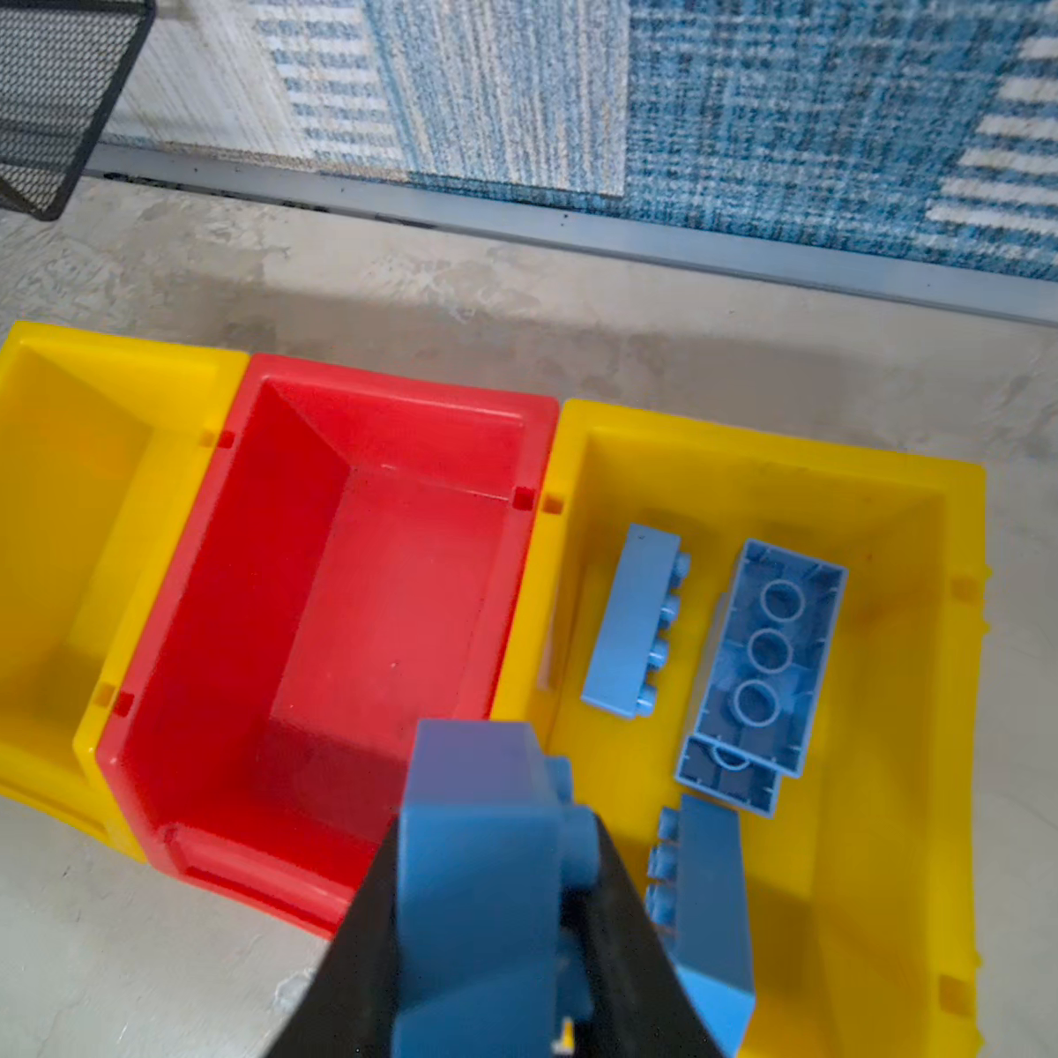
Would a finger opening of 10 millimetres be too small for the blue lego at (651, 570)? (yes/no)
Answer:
yes
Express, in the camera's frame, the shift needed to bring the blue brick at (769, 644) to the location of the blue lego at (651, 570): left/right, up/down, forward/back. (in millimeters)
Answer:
left by 33 millimetres, up by 21 millimetres and forward by 20 millimetres
